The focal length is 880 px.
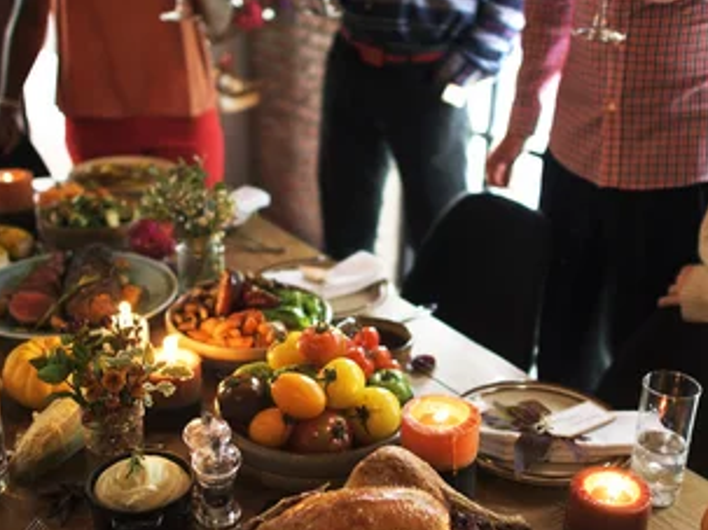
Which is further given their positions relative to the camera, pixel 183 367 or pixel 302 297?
pixel 302 297

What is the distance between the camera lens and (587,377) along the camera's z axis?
2.10 m

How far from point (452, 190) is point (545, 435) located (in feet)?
5.10

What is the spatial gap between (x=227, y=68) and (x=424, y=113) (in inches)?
59.2

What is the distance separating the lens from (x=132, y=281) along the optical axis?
1.68m

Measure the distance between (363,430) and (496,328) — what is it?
81 cm

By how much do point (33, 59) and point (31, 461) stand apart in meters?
1.63

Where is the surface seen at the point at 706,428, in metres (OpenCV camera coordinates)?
(0.59, 0.27, 1.45)

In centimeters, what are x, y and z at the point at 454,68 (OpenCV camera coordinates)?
(28, -55, 248)

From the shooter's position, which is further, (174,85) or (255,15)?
(255,15)

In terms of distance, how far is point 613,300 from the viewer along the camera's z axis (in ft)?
6.56

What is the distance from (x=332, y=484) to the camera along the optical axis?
1.13m

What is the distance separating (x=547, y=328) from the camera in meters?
2.13

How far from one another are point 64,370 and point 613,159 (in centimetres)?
127

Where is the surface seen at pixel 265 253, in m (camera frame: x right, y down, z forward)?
(-0.20, -0.03, 1.94)

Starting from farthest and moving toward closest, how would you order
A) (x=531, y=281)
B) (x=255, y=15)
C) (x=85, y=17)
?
(x=255, y=15)
(x=85, y=17)
(x=531, y=281)

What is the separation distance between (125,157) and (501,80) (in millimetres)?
1554

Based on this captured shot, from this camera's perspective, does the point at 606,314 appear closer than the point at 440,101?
Yes

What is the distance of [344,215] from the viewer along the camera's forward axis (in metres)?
2.91

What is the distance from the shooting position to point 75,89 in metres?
2.47

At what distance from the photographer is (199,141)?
2.57m

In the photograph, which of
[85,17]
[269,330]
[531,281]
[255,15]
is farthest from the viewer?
[255,15]

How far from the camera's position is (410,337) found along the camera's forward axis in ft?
4.78
